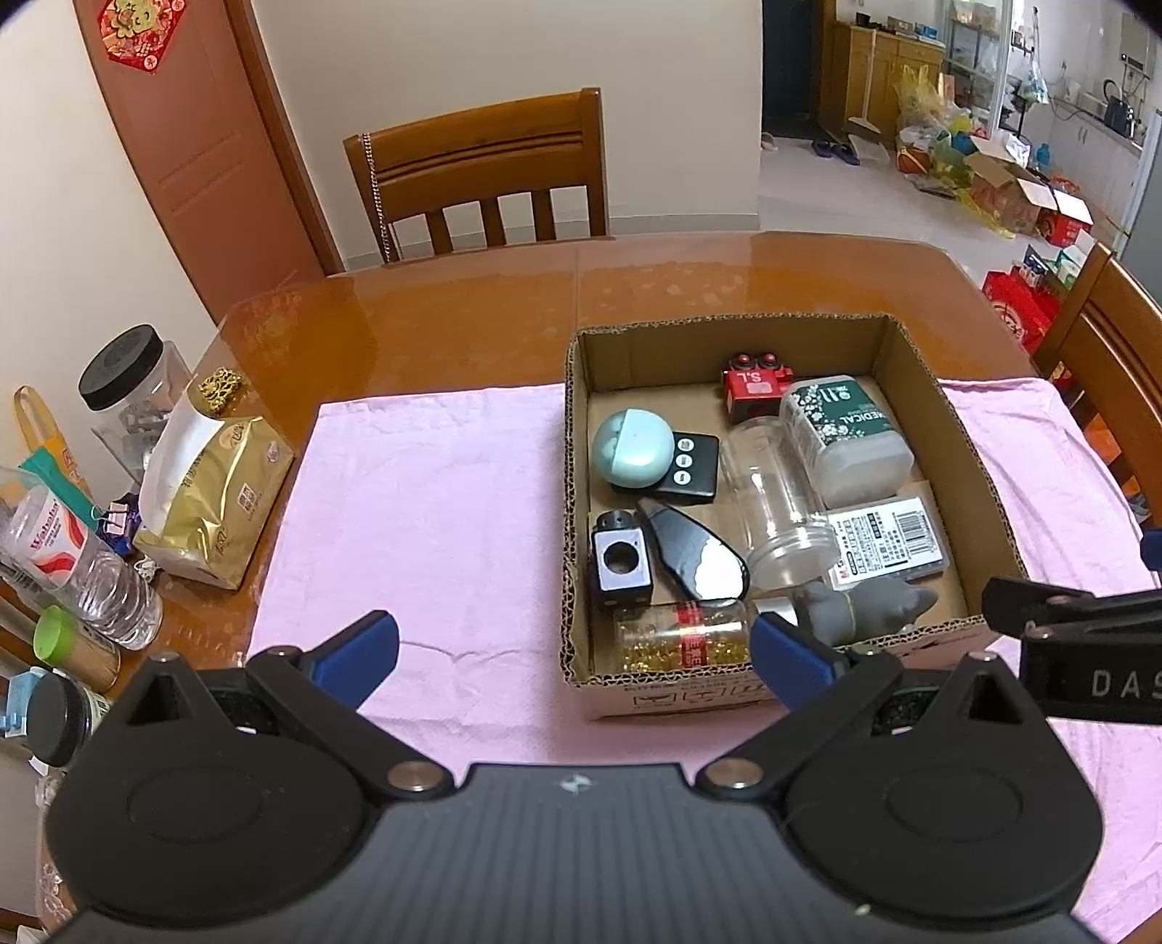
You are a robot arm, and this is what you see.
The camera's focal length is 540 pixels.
**Question:** If the photo were read like a map with north at the top, which of the black-lidded jar or the grey toy animal would be further north?
(1) the grey toy animal
(2) the black-lidded jar
**Answer:** 2

**Question:** To move the gold foil bag seen at (209,494) farther from the frame's centre, would a left or right pan of the camera help?
(1) right
(2) left
**Answer:** 1

**Question:** If the image centre were the origin and the x-axis pointed left, would the grey toy animal's x value be positive or negative?
(1) negative
(2) positive
**Answer:** 1

